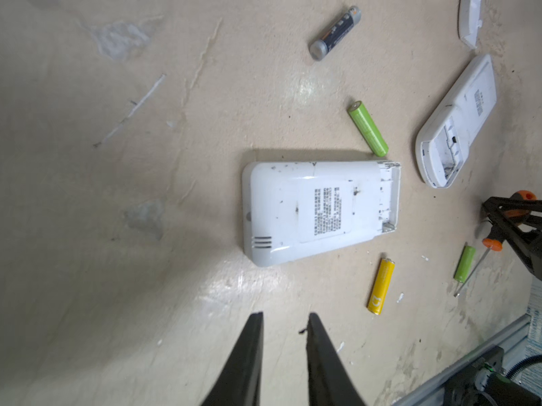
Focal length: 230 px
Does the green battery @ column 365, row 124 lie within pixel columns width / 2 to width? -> Yes
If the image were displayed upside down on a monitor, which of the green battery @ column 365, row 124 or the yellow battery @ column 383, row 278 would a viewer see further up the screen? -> The yellow battery
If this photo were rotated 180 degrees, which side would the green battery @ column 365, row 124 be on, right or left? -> Left
